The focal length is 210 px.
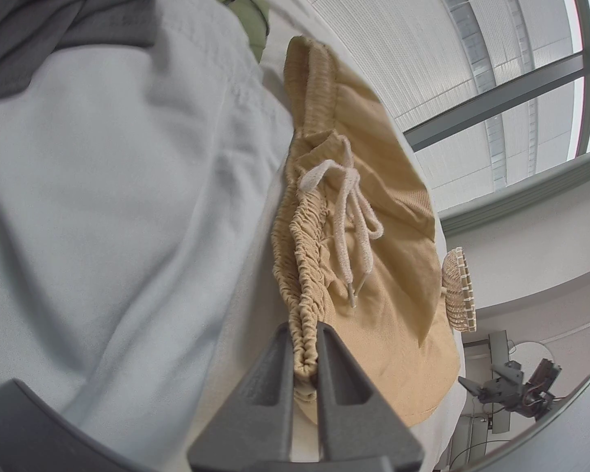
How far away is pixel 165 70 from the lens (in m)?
0.062

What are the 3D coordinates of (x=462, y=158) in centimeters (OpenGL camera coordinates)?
(120.1, 53.2, -118.8)

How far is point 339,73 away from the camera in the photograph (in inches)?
6.31

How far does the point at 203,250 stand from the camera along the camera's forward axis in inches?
3.19

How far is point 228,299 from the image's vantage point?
8.7 cm

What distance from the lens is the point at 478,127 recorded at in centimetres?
97.0

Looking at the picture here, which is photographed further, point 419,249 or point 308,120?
point 419,249

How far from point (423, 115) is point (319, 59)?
1369 millimetres

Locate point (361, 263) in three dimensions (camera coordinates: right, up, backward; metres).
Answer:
(0.045, -0.019, -0.139)

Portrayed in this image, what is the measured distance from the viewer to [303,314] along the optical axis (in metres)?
0.084

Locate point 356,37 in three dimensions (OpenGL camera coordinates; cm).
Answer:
(30.6, 97.6, -74.7)

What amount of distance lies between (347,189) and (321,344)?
0.309 feet

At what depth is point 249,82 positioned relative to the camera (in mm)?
123

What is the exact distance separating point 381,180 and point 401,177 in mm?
34

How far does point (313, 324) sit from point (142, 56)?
0.130m

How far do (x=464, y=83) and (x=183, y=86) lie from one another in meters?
1.548

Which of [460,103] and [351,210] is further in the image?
[460,103]

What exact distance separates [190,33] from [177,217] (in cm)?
9.1

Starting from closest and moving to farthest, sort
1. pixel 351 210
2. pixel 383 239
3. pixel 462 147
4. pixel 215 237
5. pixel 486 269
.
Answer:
pixel 215 237
pixel 351 210
pixel 383 239
pixel 462 147
pixel 486 269

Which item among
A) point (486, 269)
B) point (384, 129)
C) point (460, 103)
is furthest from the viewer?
point (486, 269)

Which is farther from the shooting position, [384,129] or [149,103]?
[384,129]

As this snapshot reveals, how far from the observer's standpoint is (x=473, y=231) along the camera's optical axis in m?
1.618

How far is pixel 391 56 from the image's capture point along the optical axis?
0.806 metres
